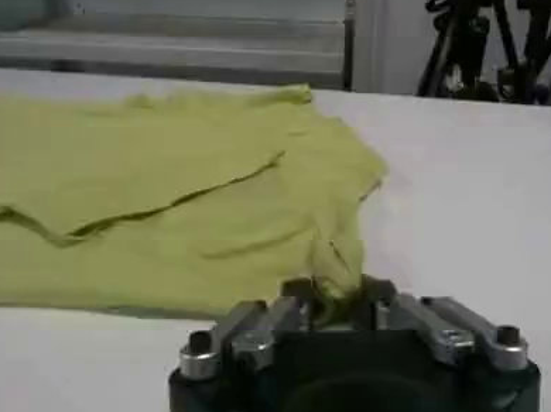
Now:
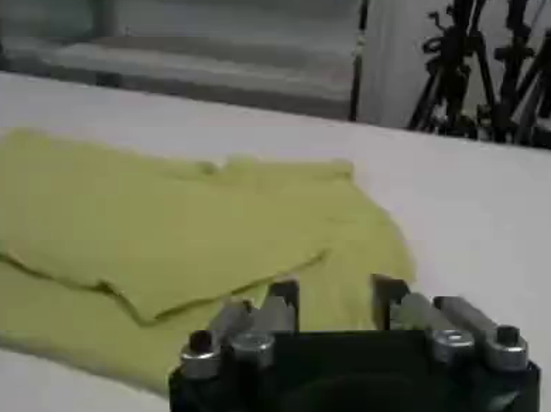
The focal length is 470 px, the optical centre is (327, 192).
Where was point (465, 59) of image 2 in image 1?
[481, 11]
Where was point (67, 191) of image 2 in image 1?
out of view
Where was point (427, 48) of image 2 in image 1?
[432, 7]
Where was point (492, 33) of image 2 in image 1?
out of view
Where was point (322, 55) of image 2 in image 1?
[309, 25]
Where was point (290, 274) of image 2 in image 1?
hidden
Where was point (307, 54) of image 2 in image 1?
[291, 25]
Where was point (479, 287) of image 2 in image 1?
out of view
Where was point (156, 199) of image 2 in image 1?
[3, 232]
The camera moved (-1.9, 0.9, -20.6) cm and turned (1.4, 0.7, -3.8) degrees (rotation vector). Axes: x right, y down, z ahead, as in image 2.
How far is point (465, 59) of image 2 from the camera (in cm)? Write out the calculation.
Match in image 1: (481, 11)
Lens distortion: small
Without the rotation = (481, 11) rotated by (-1.4, -0.7, 3.8) degrees = (484, 35)
Parallax in y = 35 - 59 = -24 px
Pixels from centre = 35 - 192 = -157 px
Depth = (focal length × move down - pixels from centre × move ahead) / parallax = (470 × 0.9 - (-157) × (-20.6)) / (-24) = (423 - 3234.2) / (-24) = -2811.2 / (-24) = 117.1 cm
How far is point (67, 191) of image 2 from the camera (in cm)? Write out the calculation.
Match in image 1: out of view, so can't triangulate
Depth ≈ 47.4 cm
